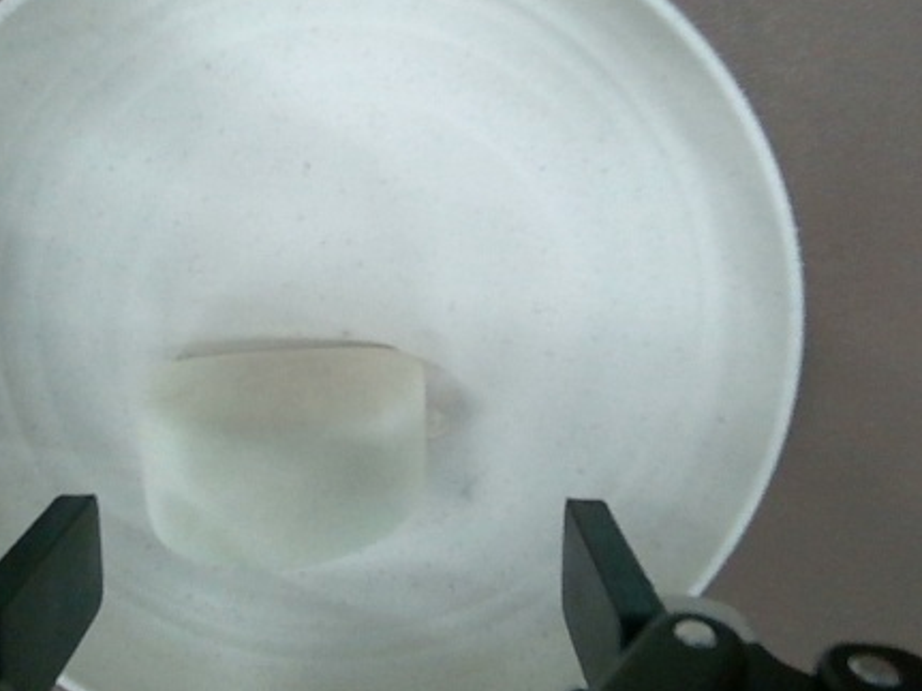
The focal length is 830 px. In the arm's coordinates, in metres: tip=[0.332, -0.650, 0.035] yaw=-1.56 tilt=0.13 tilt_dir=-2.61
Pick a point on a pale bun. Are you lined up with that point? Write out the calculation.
Pale bun: pixel (287, 454)
Going straight down, the gripper lands at: (330, 488)
Offset right in the image ≈ -0.009 m
Offset up in the image ≈ 0.009 m
Image right, in the arm's axes = (cos(yaw), sin(yaw)) = (cos(-1.56), sin(-1.56)) = (0.011, -1.000)
Image up, in the arm's axes = (-sin(yaw), cos(yaw)) = (1.000, 0.011)
Move = offset right × image right + offset up × image up = -0.009 × (0.011, -1.000) + 0.009 × (1.000, 0.011) = (0.009, 0.009) m
Target = tip + move = (0.332, -0.650) + (0.009, 0.009) = (0.341, -0.641) m
Distance to move = √(0.009² + 0.009²) = 0.013 m
Lined up (within 0.02 m)? 0.013 < 0.02, so yes
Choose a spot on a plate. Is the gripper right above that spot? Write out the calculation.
Plate: pixel (334, 123)
Going straight down, the gripper lands at: (330, 488)
Offset right in the image ≈ 0.004 m
Offset up in the image ≈ 0.082 m
Image right, in the arm's axes = (cos(yaw), sin(yaw)) = (cos(-1.56), sin(-1.56)) = (0.011, -1.000)
Image up, in the arm's axes = (-sin(yaw), cos(yaw)) = (1.000, 0.011)
Move = offset right × image right + offset up × image up = 0.004 × (0.011, -1.000) + 0.082 × (1.000, 0.011) = (0.082, -0.003) m
Target = tip + move = (0.332, -0.650) + (0.082, -0.003) = (0.414, -0.653) m
Distance to move = √(0.082² + (-0.003)²) = 0.082 m
Lined up (within 0.02 m)? 0.082 ≥ 0.02, so no
